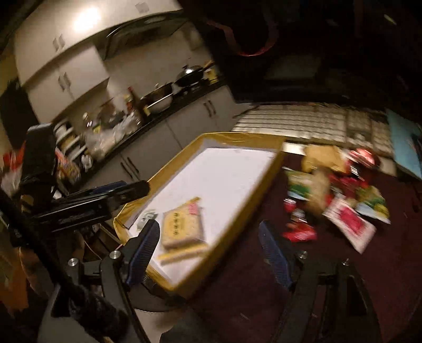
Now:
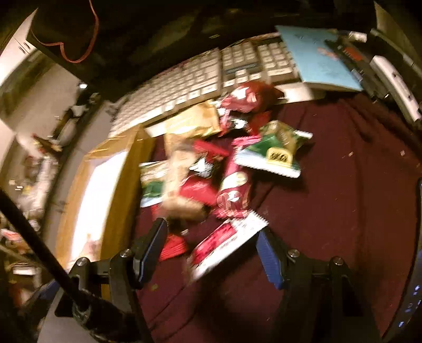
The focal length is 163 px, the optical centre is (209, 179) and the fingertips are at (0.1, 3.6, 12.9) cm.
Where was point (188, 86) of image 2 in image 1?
[321, 127]
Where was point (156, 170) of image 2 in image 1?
[301, 177]
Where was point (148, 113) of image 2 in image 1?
[283, 130]
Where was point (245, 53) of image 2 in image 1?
[364, 122]
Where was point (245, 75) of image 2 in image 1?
[363, 140]
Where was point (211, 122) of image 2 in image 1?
[339, 163]
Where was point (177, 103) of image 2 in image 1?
[313, 137]
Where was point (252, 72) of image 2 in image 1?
[366, 139]
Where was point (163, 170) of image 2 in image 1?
[308, 179]
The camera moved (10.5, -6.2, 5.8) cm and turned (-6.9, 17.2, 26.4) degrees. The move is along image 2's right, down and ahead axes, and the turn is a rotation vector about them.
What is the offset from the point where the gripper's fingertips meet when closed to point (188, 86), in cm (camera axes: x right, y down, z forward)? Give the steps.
In image 1: (321, 127)
Lens distortion: too large to triangulate
Depth by eye ≈ 23.2 cm
Right of the camera ≈ -3.4 cm
Down from the camera ≈ -15.0 cm
From the fingertips = (right, down, depth) − fingertips = (-3.4, -15.0, 23.2) − (0.1, 3.6, 12.9) = (-3.5, -18.6, 10.3) cm
Between the fingers? no
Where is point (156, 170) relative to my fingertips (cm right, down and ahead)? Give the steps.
In image 1: (301, 177)
Lens distortion: too large to triangulate
Depth by eye ≈ 17.0 cm
Right of the camera ≈ -5.8 cm
Down from the camera ≈ -1.0 cm
From the fingertips = (right, down, depth) − fingertips = (-5.8, -1.0, 17.0) − (0.1, 3.6, 12.9) = (-5.9, -4.6, 4.1) cm
Between the fingers? no
